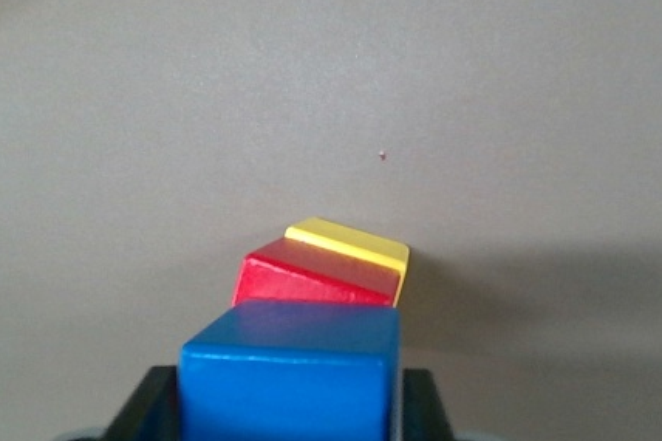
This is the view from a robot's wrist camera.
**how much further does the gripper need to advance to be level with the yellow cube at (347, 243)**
8.4 centimetres

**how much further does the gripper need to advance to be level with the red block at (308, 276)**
3.1 centimetres

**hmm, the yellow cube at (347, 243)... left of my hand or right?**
right

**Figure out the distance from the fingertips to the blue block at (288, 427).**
2.9 centimetres

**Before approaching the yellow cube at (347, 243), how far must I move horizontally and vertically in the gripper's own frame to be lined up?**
1.7 centimetres to the right, 2.5 centimetres up

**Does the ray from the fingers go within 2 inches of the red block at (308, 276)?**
yes

